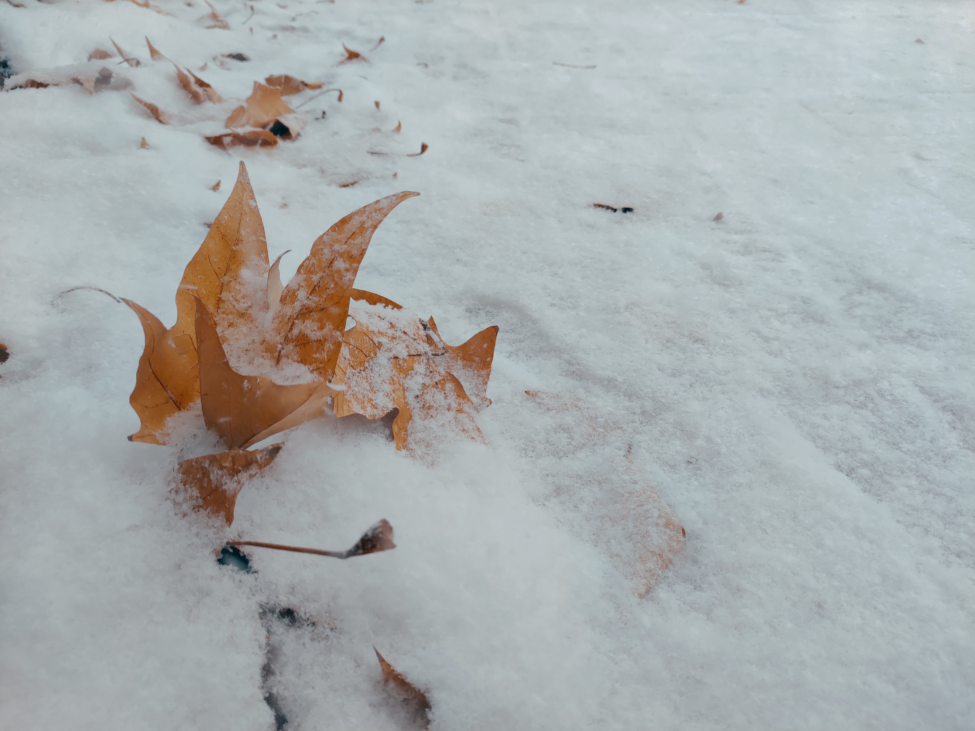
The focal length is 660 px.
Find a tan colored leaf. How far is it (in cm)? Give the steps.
Pixel: (326, 290)
Edge pixels: (279, 363), (396, 193)
Size in pixels = √((396 - 279)² + (363 - 193)²) = 206 px
True size ≈ 9.6 cm
Depth = focal length × true size / size in pixels = 660 × 9.6 / 206 = 30.8 cm
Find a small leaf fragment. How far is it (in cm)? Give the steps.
Pixel: (223, 477)
Edge pixels: (191, 492), (283, 446)
Size in pixels = √((283 - 191)² + (492 - 446)²) = 103 px
True size ≈ 4.5 cm
Depth = focal length × true size / size in pixels = 660 × 4.5 / 103 = 28.8 cm
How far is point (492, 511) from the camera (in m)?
0.319
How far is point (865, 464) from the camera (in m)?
0.375
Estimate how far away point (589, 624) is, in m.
0.292
